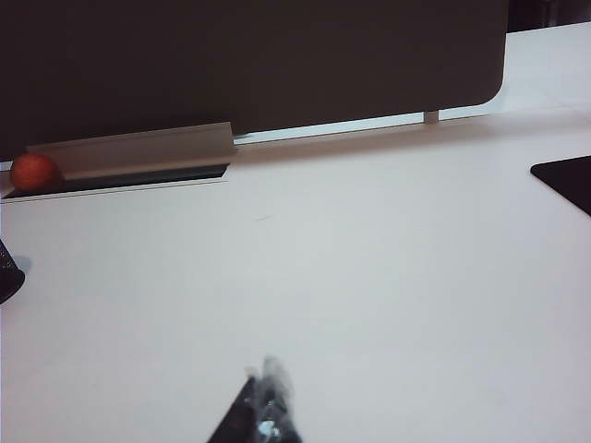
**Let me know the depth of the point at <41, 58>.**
67.7 cm

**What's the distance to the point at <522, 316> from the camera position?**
29.6 cm

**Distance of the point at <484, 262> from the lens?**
35.5 cm

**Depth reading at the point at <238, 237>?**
45.5 cm

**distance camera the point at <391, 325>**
30.6 cm

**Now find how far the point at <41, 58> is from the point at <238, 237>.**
50.0 cm

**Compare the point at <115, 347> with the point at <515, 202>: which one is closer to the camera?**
The point at <115, 347>

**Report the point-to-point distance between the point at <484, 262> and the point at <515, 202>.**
11.6 cm

